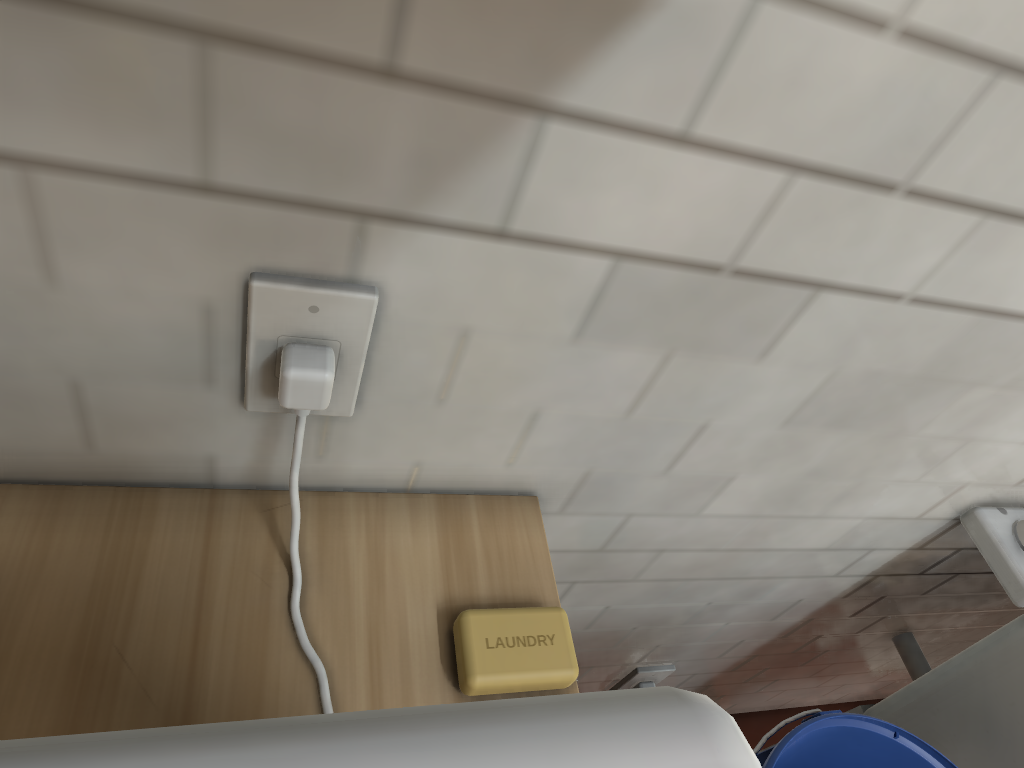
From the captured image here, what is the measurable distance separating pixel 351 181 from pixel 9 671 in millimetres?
352

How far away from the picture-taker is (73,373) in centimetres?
40.7

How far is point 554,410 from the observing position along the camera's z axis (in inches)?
20.23

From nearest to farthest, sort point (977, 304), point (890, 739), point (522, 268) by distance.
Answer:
point (522, 268) → point (977, 304) → point (890, 739)

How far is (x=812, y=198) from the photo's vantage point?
0.395m

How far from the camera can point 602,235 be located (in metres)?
0.391

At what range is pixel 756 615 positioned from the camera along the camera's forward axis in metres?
0.971

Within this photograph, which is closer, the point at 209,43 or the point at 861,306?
the point at 209,43

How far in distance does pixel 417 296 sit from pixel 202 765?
12.35 inches

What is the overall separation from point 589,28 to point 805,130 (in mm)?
136

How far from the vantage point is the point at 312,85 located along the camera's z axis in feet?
0.983

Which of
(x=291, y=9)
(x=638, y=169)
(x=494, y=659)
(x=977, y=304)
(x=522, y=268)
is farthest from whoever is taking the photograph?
(x=977, y=304)

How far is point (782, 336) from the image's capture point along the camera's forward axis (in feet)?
1.605

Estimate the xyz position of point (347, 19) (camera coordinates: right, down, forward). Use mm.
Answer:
(-68, -150, 281)

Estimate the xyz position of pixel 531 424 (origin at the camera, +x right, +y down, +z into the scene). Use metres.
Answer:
(0.015, 0.031, 0.523)

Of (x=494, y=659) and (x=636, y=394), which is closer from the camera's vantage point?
(x=494, y=659)

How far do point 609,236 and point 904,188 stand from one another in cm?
17.7

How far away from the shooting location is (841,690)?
57.35 inches

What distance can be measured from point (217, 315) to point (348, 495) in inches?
8.08

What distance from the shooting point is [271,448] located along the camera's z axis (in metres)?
0.494

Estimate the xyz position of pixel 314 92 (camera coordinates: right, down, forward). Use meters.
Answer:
(-0.087, -0.129, 0.302)

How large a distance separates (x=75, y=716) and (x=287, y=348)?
248 mm

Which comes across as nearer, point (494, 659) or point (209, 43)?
point (209, 43)
